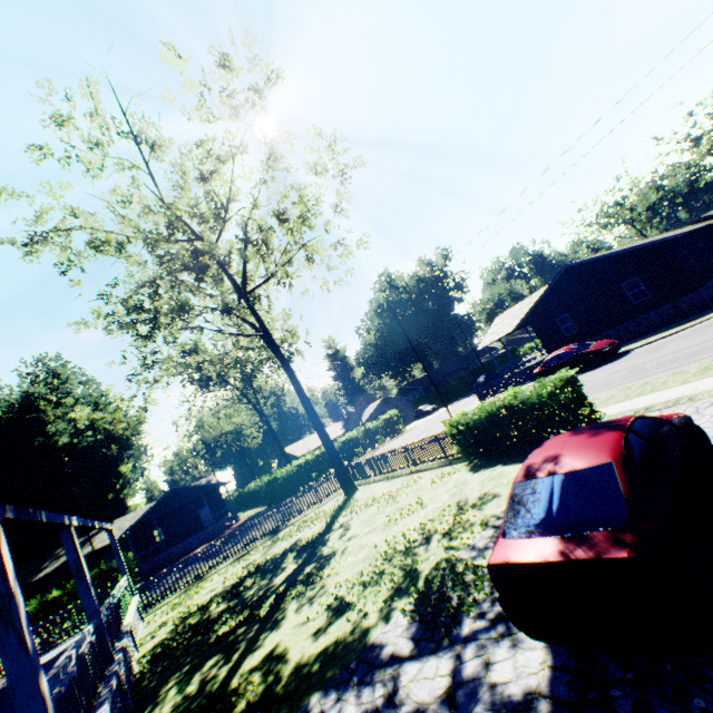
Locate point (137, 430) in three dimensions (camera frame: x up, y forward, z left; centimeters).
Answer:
(-1302, 6266, 3847)

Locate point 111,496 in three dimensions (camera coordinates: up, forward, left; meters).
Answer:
(-21.90, 55.84, 38.31)

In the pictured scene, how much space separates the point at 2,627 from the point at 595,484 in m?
6.85

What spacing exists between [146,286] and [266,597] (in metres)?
18.1

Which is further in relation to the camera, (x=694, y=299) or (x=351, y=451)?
(x=351, y=451)

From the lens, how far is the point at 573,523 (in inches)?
147

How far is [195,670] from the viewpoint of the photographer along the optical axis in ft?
26.7

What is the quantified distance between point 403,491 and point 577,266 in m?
22.2

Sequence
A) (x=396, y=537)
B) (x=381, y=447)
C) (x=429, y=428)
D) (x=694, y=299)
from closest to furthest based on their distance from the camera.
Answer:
(x=396, y=537), (x=694, y=299), (x=429, y=428), (x=381, y=447)

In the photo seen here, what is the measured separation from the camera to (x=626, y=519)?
11.2 feet

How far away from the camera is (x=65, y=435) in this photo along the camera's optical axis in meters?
47.1

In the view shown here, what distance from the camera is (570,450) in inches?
182

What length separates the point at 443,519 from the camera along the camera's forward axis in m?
9.41

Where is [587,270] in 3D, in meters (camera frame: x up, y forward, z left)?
(6.25, 25.81, -16.74)

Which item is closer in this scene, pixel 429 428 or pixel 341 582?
pixel 341 582

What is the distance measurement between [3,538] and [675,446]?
342 inches

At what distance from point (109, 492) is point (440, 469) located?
206 feet

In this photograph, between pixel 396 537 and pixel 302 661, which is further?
pixel 396 537

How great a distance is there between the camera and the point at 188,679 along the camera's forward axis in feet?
25.8

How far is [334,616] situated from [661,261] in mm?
27373

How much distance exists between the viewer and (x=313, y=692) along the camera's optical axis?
5.32 m

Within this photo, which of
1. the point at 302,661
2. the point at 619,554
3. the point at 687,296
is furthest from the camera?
the point at 687,296

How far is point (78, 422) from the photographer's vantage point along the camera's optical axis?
51.5 meters
